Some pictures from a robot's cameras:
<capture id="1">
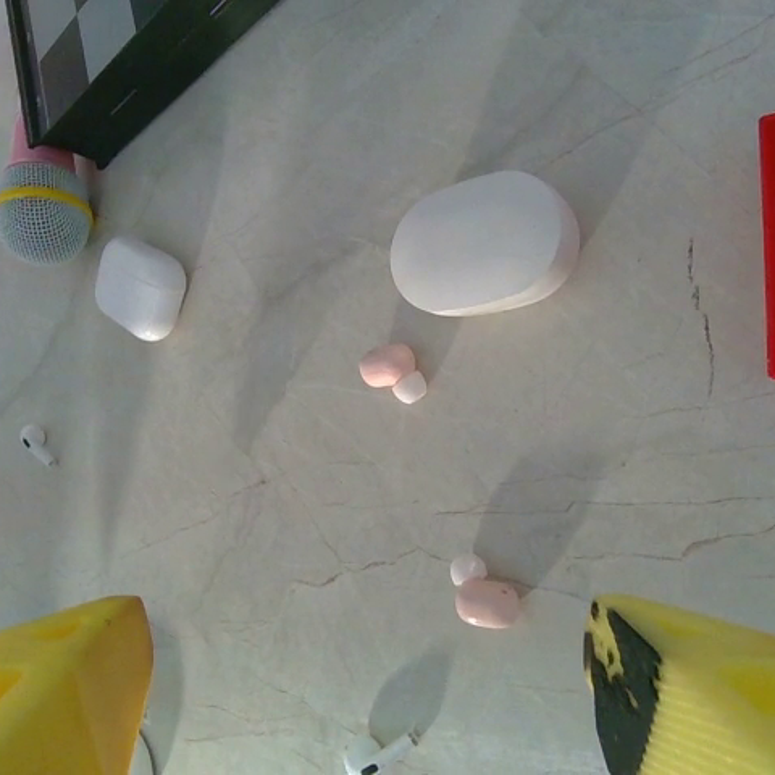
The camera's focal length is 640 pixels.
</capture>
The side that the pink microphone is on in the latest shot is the left.
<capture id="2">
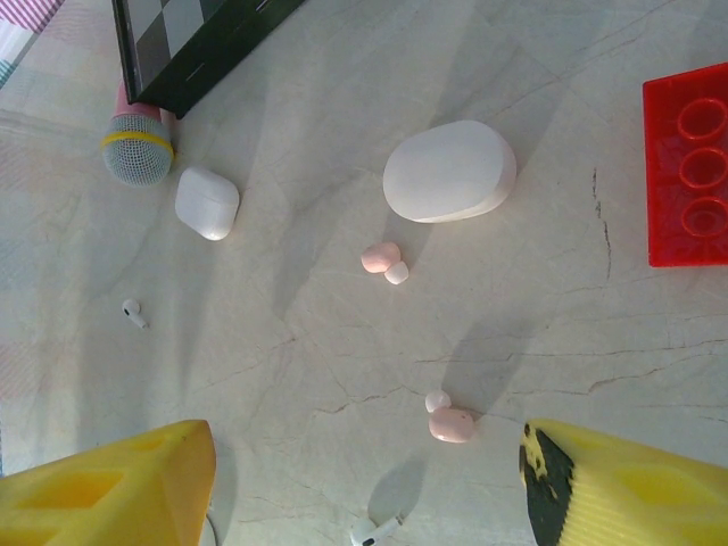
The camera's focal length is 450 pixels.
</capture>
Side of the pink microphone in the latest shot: left.
